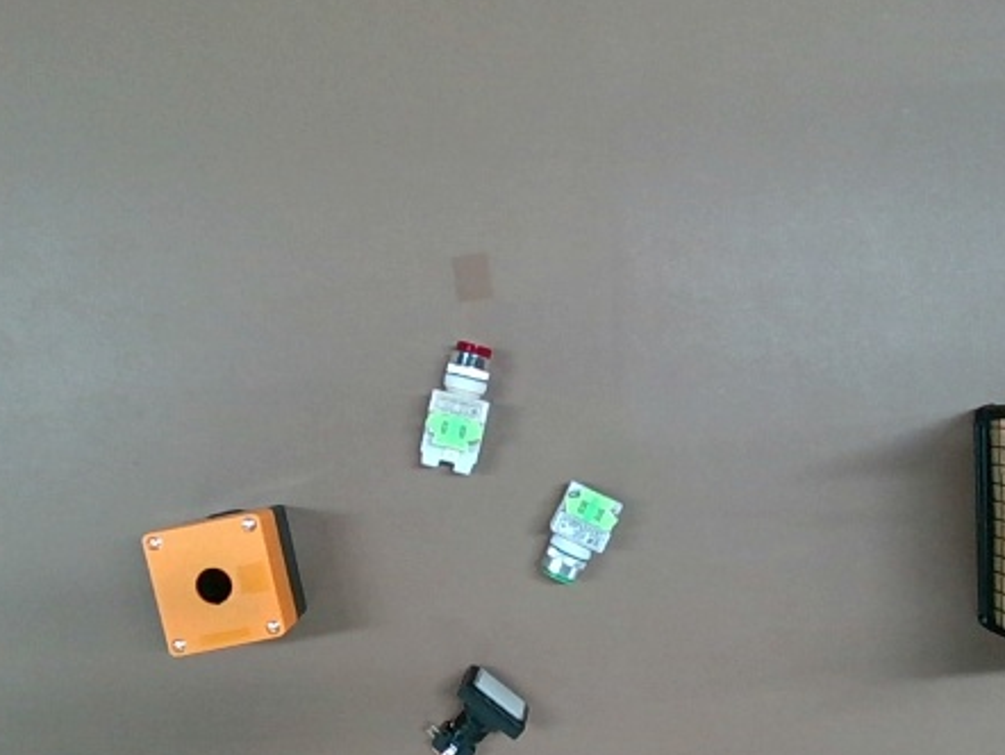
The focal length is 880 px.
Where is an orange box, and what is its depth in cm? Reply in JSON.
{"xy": [223, 569], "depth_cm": 52.8}
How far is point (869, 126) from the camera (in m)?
0.586
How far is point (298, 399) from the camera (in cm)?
58.2
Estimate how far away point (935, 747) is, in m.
0.636
